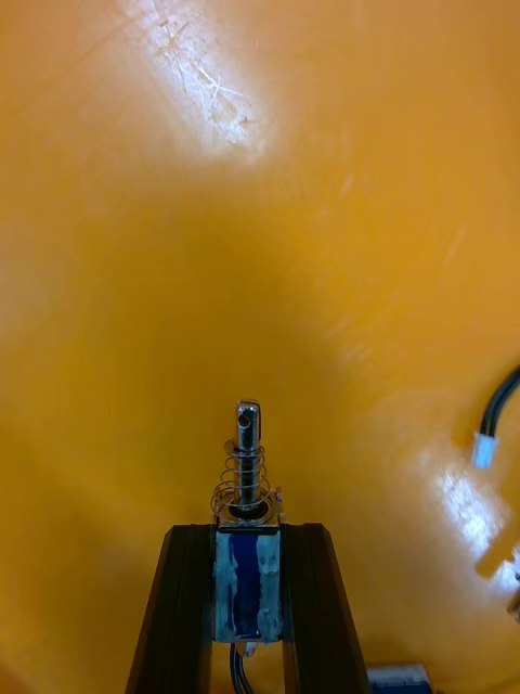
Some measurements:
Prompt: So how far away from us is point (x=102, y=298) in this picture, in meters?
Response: 0.100 m.

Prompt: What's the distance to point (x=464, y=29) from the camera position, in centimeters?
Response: 9.0 cm.

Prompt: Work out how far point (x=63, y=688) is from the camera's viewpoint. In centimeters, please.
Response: 12.9 cm.

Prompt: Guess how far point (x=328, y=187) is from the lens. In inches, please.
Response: 3.8 in.

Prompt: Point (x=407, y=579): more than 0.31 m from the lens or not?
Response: Nope.

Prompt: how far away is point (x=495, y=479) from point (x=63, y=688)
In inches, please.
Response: 5.7 in.

